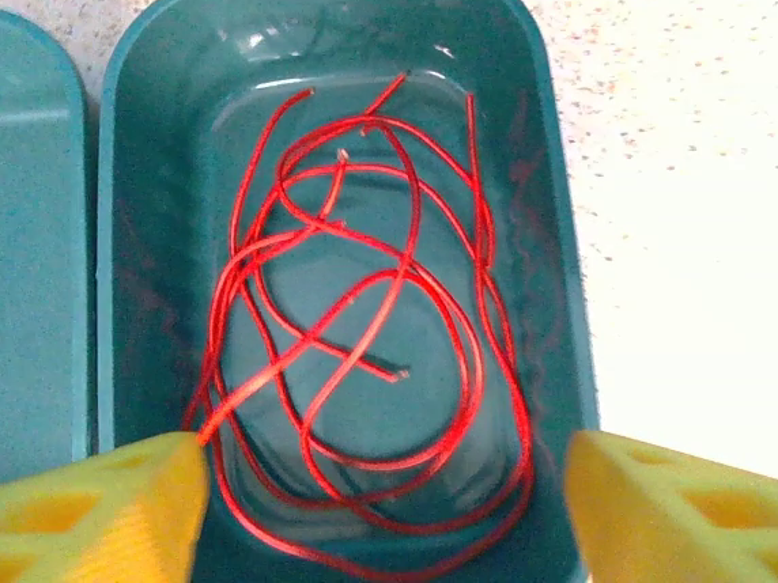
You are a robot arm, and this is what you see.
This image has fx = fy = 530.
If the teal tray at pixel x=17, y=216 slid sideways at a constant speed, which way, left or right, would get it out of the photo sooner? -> left
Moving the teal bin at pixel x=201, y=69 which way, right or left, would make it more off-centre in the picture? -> left
